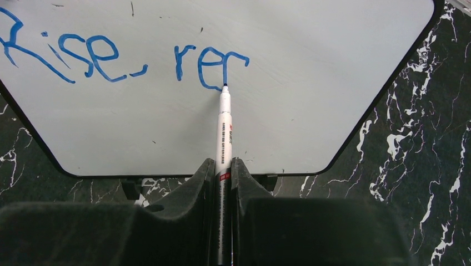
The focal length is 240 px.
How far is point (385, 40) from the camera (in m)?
0.168
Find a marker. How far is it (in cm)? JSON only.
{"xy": [221, 236], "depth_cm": 11.0}
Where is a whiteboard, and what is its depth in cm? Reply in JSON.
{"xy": [116, 66], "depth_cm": 16.6}
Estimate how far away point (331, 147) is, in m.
0.259
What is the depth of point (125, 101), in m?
0.188
